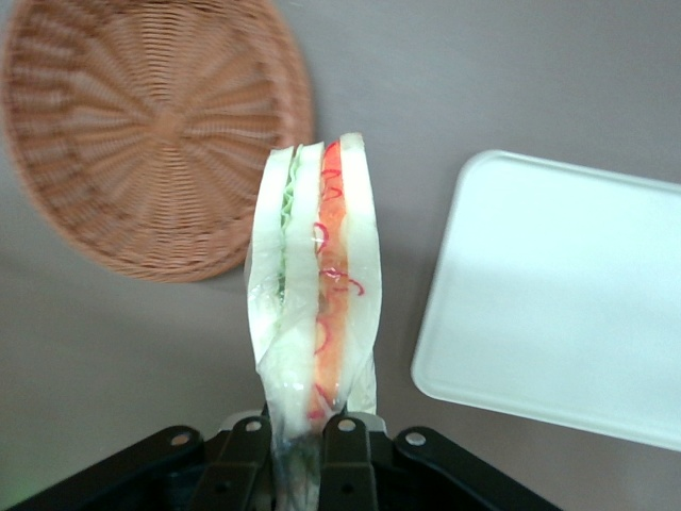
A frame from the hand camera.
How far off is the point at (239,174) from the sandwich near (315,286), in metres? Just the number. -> 0.292
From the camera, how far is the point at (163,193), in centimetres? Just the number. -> 42.0
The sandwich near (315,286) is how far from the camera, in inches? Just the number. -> 5.7
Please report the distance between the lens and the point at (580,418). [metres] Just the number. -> 0.448
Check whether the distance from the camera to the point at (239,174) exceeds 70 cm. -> no
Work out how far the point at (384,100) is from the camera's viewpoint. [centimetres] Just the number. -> 39.1
